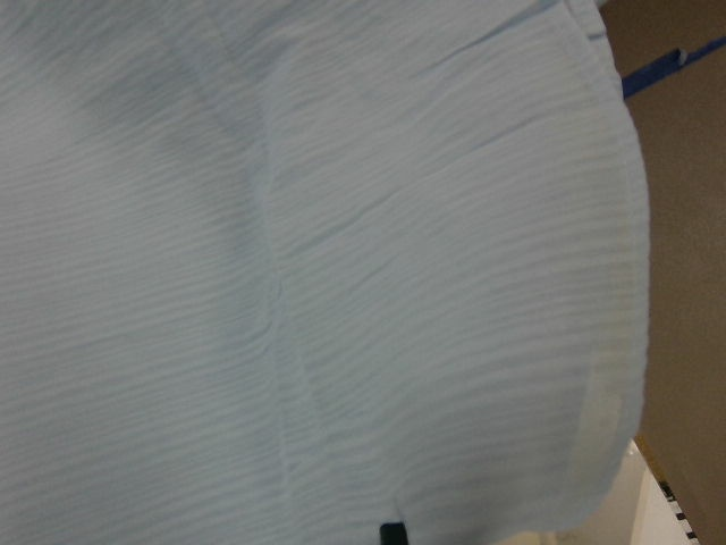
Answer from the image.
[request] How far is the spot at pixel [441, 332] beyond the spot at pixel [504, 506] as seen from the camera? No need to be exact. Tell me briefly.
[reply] About 0.04 m.
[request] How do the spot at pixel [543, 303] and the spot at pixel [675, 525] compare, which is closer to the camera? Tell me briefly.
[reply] Should be the spot at pixel [543, 303].
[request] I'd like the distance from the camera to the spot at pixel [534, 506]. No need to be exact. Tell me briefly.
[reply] I'd say 0.17 m.
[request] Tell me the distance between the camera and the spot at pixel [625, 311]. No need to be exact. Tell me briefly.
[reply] It's 0.19 m away.
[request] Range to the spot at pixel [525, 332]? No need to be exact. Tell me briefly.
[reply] It's about 0.19 m away.
